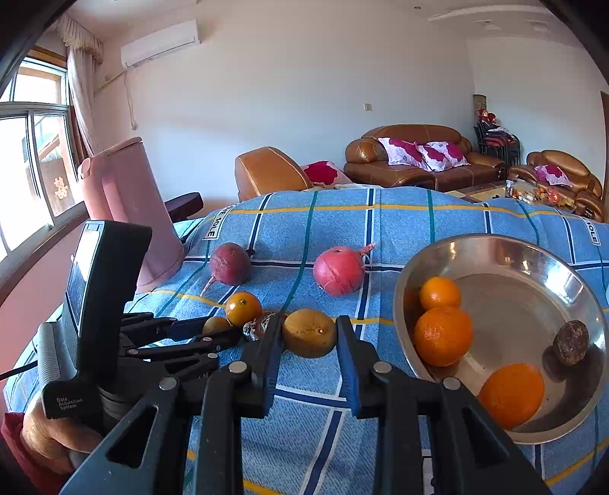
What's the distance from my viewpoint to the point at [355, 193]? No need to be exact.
Approx. 12 in.
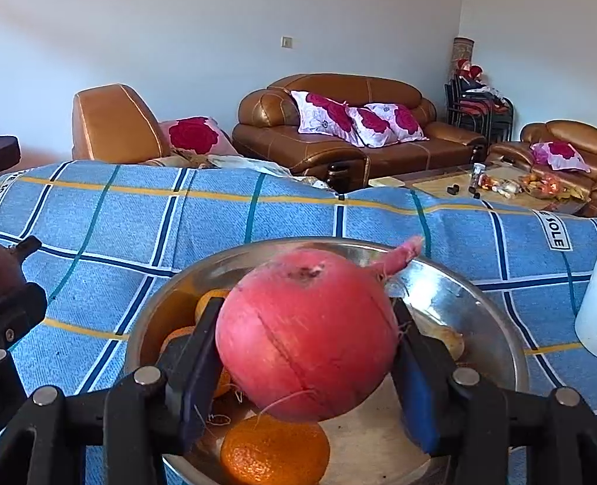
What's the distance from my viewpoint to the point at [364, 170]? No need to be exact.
Approx. 87 in.
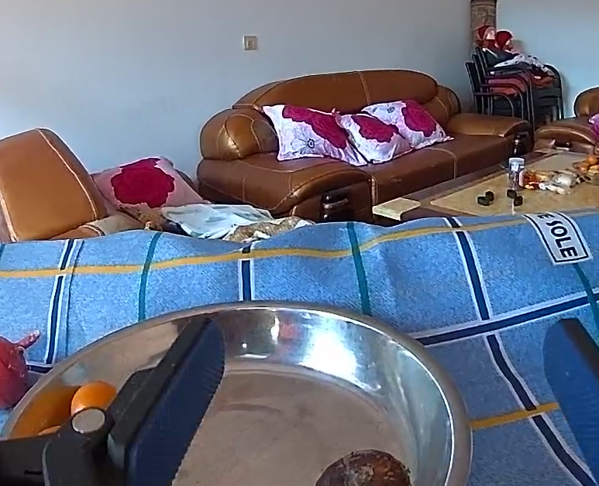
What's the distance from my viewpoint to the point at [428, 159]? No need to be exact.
Approx. 101 in.
